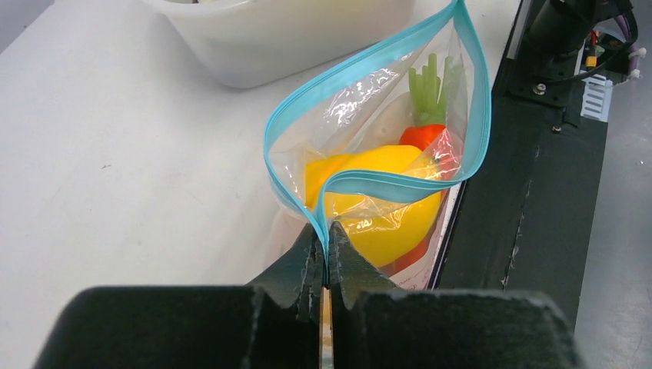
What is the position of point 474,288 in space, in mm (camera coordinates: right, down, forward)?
(149, 96, 324)

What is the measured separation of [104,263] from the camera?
1.226ft

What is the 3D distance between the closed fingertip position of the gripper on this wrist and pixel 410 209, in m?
0.047

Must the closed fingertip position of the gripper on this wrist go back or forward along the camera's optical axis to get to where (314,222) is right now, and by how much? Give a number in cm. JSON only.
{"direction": "back", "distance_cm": 2.6}

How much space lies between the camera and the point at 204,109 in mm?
436

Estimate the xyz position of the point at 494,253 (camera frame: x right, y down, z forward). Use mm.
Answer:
(175, 63, 336)

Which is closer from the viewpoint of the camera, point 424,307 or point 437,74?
point 424,307

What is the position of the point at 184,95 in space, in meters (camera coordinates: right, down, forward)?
(-0.196, -0.135, 0.448)

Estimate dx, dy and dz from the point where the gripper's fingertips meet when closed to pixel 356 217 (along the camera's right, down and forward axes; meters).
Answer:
(0.015, -0.006, 0.005)

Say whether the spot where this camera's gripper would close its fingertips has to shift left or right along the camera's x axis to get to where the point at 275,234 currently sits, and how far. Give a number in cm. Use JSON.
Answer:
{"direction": "left", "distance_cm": 5.6}

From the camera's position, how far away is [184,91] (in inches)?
17.74

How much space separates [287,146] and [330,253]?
0.258 feet

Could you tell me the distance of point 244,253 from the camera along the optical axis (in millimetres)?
361

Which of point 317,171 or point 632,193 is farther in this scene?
point 632,193

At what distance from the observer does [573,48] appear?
395 millimetres

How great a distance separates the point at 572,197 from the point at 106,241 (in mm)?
535

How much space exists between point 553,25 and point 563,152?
15.4 centimetres

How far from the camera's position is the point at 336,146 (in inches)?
7.34

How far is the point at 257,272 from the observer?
1.156 ft

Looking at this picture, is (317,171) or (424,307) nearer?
(424,307)

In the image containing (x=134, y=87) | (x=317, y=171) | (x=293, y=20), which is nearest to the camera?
(x=317, y=171)

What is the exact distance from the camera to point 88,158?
0.426 m

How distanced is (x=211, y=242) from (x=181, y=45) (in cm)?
31.2

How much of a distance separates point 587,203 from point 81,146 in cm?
62.5

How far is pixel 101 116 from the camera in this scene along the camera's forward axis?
45.0 centimetres

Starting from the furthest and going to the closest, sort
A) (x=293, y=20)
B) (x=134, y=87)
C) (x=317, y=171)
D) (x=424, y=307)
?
(x=134, y=87), (x=293, y=20), (x=317, y=171), (x=424, y=307)

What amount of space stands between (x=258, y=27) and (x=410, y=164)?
0.253 metres
